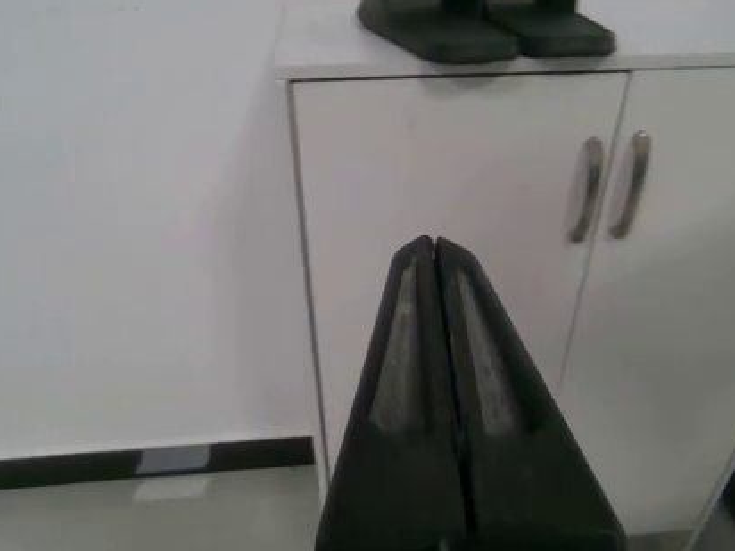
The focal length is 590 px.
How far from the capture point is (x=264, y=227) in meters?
0.675

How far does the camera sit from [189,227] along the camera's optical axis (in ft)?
2.176

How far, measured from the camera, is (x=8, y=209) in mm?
630

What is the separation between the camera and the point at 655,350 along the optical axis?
531mm

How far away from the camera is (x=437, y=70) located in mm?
393

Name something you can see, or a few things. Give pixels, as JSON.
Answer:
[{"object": "black slippers", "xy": [487, 6]}]

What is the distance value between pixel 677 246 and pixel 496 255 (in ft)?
0.524

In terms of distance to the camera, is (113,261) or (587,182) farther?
(113,261)

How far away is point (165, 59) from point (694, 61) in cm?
45.9

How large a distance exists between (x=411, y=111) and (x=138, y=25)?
0.301 m

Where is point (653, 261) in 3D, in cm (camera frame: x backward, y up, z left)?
(-49.4, 1.2, -24.7)

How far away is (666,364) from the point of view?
536mm

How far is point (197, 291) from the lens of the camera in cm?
71.3

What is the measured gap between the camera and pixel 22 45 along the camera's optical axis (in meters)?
0.544

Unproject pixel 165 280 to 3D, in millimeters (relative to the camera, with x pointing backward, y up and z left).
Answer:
(-698, -7, 239)

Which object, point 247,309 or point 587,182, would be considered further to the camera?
point 247,309

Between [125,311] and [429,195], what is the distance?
44.8 cm
